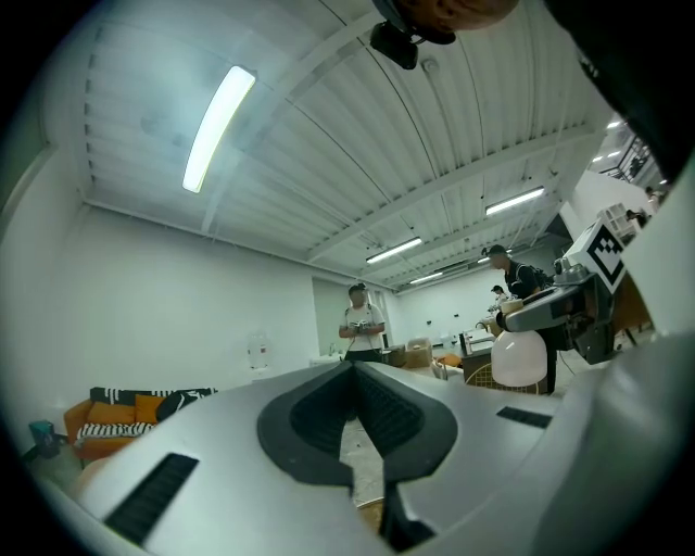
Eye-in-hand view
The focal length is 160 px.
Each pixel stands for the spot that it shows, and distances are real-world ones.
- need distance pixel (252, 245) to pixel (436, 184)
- 2.91 m.
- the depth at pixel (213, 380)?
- 1.50 m.
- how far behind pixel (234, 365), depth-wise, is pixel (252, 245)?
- 0.64 m.
